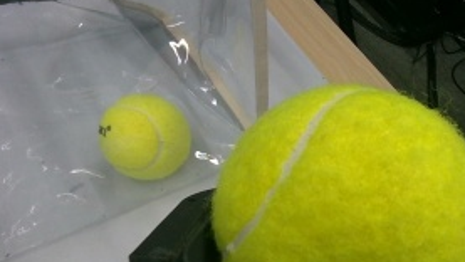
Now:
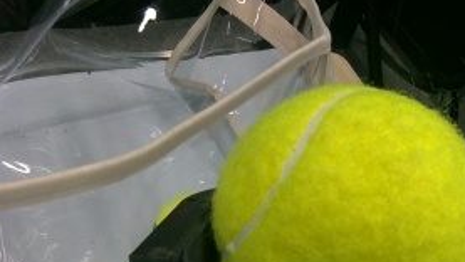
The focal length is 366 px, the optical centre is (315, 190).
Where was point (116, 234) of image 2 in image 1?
[68, 153]
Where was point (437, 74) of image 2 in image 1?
[410, 27]
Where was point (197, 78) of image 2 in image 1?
[142, 0]
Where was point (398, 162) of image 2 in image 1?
moved
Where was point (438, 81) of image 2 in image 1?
[412, 34]
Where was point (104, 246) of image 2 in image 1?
[56, 165]
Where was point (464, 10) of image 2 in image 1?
out of view
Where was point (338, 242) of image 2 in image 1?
moved
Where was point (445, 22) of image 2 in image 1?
out of view
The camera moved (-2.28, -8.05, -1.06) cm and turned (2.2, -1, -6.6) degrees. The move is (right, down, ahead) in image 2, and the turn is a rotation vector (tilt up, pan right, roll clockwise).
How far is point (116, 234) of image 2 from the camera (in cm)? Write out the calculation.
In image 1: (68, 153)
Lens distortion: small
Without the rotation = (68, 153) rotated by (-2.2, 1, 6.6) degrees = (83, 140)
Parallax in y = 140 - 234 = -94 px
Pixels from centre = 140 - 190 = -50 px
Depth = (focal length * move down - pixels from centre * move ahead) / parallax = (366 * (-8.05) - (-50) * (-1.06)) / (-94) = (-2946.3 - 53) / (-94) = -2999.3 / (-94) = 31.9 cm
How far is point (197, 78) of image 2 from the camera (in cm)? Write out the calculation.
In image 1: (142, 0)
Lens distortion: small
Without the rotation = (142, 0) rotated by (-2.2, 1, 6.6) degrees = (175, 1)
Parallax in y = 1 - 78 = -77 px
Pixels from centre = 1 - 190 = -189 px
Depth = (focal length * move down - pixels from centre * move ahead) / parallax = (366 * (-8.05) - (-189) * (-1.06)) / (-77) = (-2946.3 - 200.34) / (-77) = -3146.64 / (-77) = 40.9 cm
